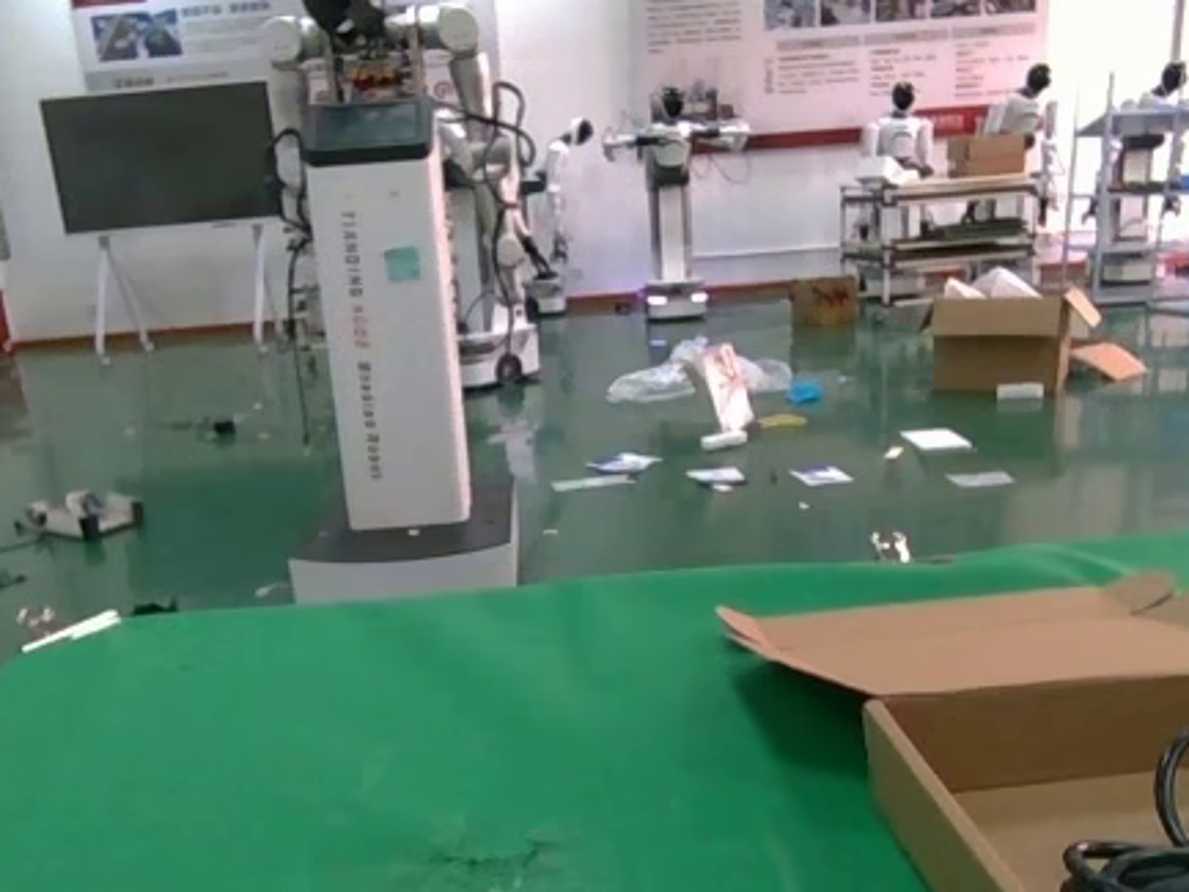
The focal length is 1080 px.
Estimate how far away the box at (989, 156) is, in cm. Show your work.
Physical size ≈ 40.5 cm
Edges: (948, 156), (1025, 156)
Size in pixels = 1025 - 948 = 77 px
Depth = focal length · physical size / size in pixels = 1080 · 40.5 / 77 = 568.1 cm
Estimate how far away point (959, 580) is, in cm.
78.6
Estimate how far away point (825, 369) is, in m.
4.827
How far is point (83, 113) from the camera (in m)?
6.051
